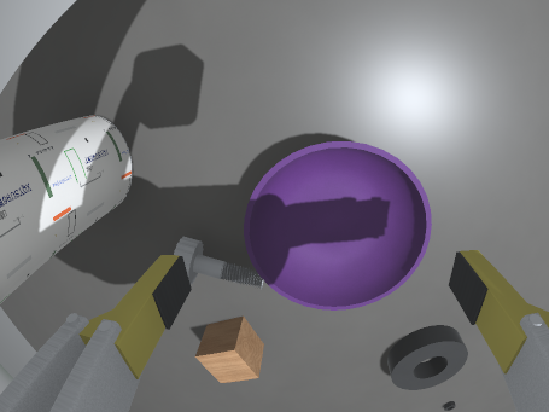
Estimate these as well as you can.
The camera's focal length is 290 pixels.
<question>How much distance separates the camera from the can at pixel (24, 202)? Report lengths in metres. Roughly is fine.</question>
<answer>0.09 m</answer>
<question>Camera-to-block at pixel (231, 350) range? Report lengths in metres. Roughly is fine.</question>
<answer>0.18 m</answer>
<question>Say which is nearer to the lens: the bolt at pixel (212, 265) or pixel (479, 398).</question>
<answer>the bolt at pixel (212, 265)</answer>
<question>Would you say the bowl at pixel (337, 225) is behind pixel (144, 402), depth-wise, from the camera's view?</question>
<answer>no</answer>
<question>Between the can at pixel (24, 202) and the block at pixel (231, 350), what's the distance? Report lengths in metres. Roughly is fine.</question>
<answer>0.15 m</answer>
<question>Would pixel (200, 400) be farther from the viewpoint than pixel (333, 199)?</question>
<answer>yes</answer>
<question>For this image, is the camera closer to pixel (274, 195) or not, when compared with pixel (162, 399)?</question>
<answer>yes</answer>
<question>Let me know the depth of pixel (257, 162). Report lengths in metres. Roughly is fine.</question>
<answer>0.17 m</answer>
